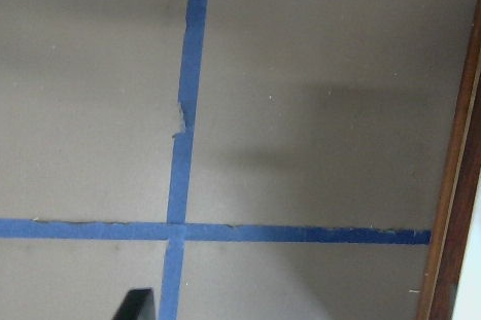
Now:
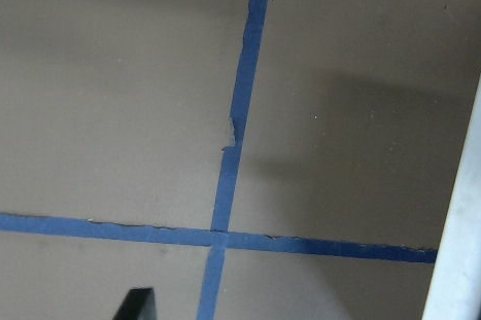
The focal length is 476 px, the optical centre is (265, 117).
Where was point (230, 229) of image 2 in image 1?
[187, 221]
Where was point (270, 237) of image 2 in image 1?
[231, 226]
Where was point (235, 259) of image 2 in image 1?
[195, 252]
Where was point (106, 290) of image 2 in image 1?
[59, 292]
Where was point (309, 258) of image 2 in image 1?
[274, 246]
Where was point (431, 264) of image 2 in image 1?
[403, 245]
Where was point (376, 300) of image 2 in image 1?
[348, 286]
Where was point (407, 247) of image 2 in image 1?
[377, 228]
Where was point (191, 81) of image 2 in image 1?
[133, 66]
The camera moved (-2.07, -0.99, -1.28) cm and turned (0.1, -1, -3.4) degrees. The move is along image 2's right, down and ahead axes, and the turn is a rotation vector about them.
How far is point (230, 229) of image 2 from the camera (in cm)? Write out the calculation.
Same point in image 1: (187, 221)
Lens distortion: small
With the camera's turn undone = (187, 221) rotated by (-0.1, 1, 3.4) degrees = (189, 217)
Parallax in x = 189 - 230 = -41 px
Pixels from centre = 189 - 265 = -76 px
Depth = (focal length * move right - pixels from centre * move ahead) / parallax = (476 * (-2.07) - (-76) * (-1.28)) / (-41) = (-985.32 - 97.28) / (-41) = -1082.6 / (-41) = 26.4 cm
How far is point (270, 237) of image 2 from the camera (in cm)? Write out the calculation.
Same point in image 1: (231, 226)
Lens distortion: small
With the camera's turn undone = (231, 226) rotated by (-0.1, 1, 3.4) degrees = (233, 225)
Parallax in x = 233 - 270 = -37 px
Pixels from centre = 233 - 265 = -32 px
Depth = (focal length * move right - pixels from centre * move ahead) / parallax = (476 * (-2.07) - (-32) * (-1.28)) / (-37) = (-985.32 - 40.96) / (-37) = -1026.28 / (-37) = 27.7 cm
